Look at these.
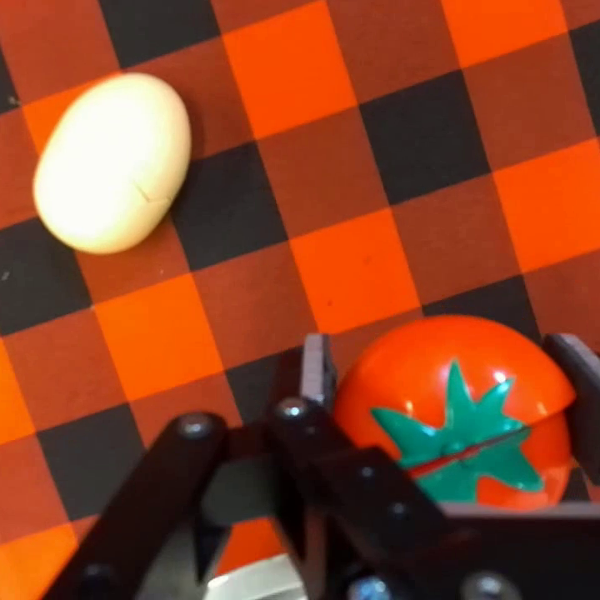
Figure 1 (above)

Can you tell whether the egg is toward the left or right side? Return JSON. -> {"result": "left"}
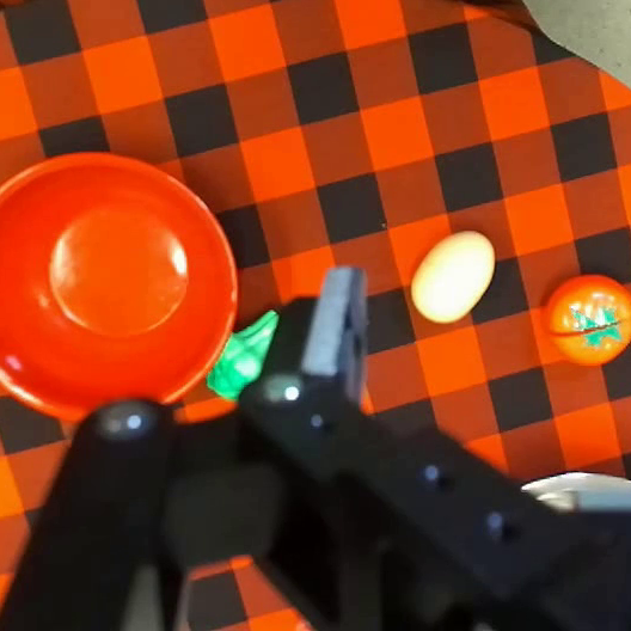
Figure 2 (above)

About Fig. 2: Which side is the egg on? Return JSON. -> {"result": "right"}
